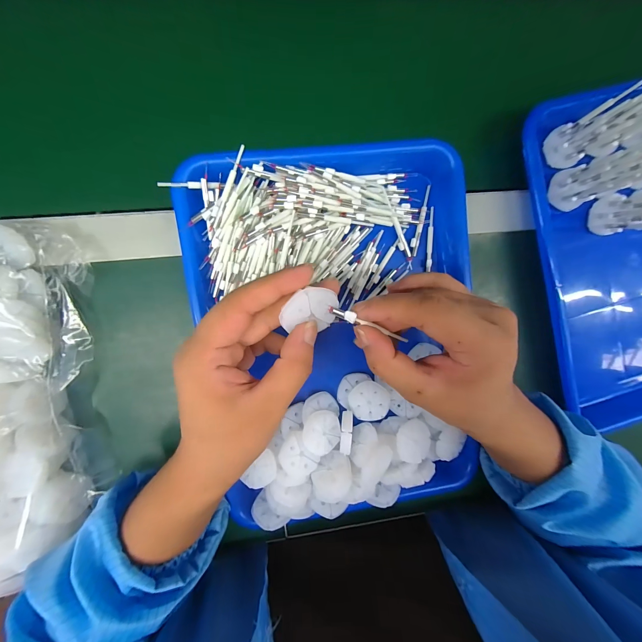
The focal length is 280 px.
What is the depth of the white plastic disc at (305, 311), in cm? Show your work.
Endpoints: (281, 308), (337, 308)
Real size: about 3.5 cm
Size in pixels = 337 - 281 = 56 px
Distance from the camera = focal length * real size / size in pixels = 280 * 3.5 / 56 = 17.5 cm
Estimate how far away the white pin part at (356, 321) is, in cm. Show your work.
Endpoints: (330, 308), (407, 341)
Real size: about 5.7 cm
Size in pixels = sqrt((407 - 330)^2 + (341 - 308)^2) = 84 px
Distance from the camera = focal length * real size / size in pixels = 280 * 5.7 / 84 = 19.0 cm
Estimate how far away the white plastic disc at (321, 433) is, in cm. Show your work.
Endpoints: (321, 410), (321, 456)
Real size: about 4.3 cm
Size in pixels = 456 - 410 = 46 px
Distance from the camera = focal length * real size / size in pixels = 280 * 4.3 / 46 = 26.2 cm
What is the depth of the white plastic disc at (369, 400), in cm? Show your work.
Endpoints: (347, 400), (390, 400)
Real size: about 4.0 cm
Size in pixels = 390 - 347 = 43 px
Distance from the camera = focal length * real size / size in pixels = 280 * 4.0 / 43 = 26.0 cm
